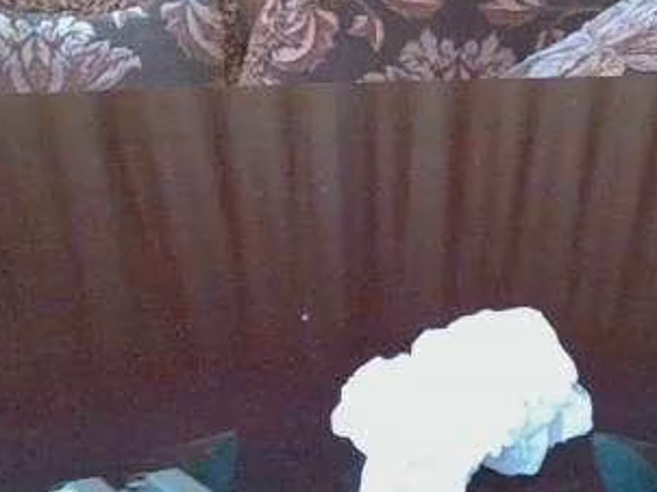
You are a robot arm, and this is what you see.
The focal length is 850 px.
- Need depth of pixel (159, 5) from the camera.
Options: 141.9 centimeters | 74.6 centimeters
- 141.9 centimeters
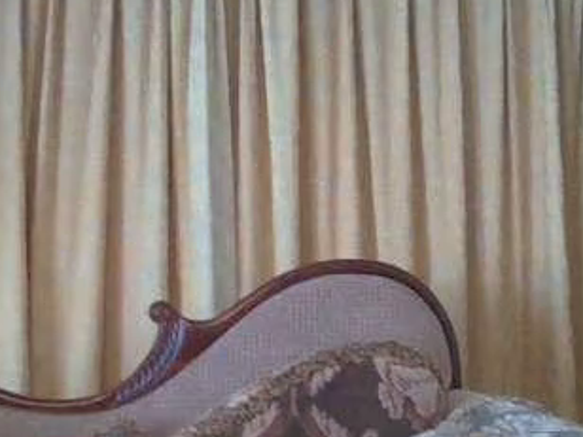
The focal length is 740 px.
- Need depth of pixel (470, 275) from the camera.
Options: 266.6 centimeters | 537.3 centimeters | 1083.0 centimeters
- 266.6 centimeters
